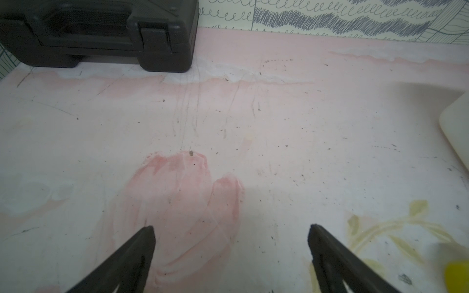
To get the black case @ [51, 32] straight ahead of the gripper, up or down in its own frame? up
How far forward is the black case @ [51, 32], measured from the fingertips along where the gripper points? 17.2 cm
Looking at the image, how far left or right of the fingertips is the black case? left by 21.9 cm
